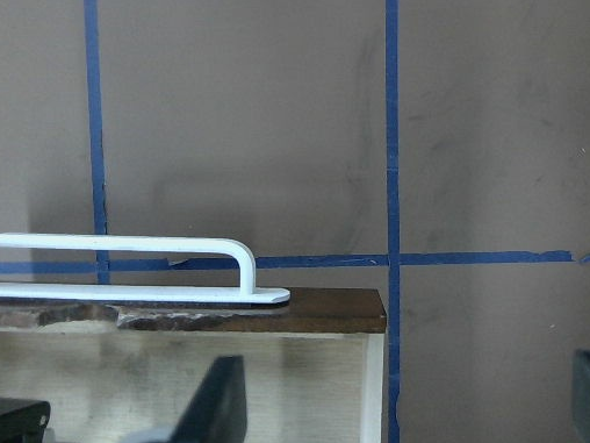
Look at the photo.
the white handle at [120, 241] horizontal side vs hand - Left
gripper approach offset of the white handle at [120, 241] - 15 centimeters
